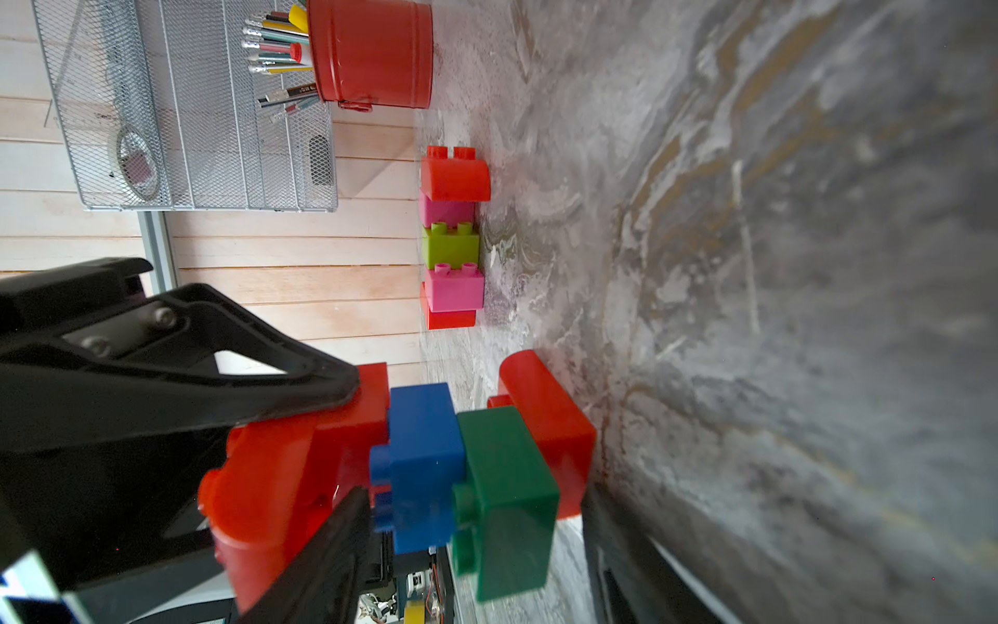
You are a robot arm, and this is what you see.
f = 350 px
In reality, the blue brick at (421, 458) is 2.3 centimetres wide.
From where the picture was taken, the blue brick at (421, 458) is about 8.3 centimetres away.
